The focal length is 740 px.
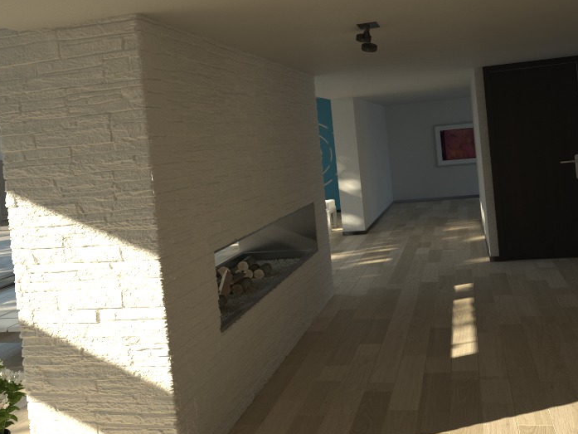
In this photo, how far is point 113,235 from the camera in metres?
3.01

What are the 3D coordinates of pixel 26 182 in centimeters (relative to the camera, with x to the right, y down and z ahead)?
(-112, -15, 307)

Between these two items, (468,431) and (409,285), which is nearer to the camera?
(468,431)

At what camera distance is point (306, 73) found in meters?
6.15

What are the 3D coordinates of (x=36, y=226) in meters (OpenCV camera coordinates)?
(-1.08, 0.04, 3.09)

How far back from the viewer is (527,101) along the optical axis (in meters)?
7.35

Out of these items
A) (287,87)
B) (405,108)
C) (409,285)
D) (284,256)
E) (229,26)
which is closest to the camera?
(229,26)

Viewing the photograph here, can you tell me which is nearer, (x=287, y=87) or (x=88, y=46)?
(x=88, y=46)

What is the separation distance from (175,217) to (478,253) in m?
5.62

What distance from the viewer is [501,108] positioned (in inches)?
292

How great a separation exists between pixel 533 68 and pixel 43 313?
5.73 m

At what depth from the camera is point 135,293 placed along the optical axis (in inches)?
119

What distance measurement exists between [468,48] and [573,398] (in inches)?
109

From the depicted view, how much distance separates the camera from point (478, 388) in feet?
13.1

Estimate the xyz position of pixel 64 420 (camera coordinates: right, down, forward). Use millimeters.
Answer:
(-964, 870, 3162)

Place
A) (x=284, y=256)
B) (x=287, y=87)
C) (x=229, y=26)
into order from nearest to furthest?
(x=229, y=26), (x=287, y=87), (x=284, y=256)

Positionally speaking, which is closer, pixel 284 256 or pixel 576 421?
pixel 576 421

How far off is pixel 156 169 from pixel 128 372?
2.78ft

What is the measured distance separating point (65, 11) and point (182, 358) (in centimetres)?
150

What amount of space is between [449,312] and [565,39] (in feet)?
7.31

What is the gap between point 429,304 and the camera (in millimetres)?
5965

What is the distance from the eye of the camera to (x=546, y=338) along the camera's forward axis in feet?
15.7

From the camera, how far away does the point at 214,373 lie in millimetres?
3494
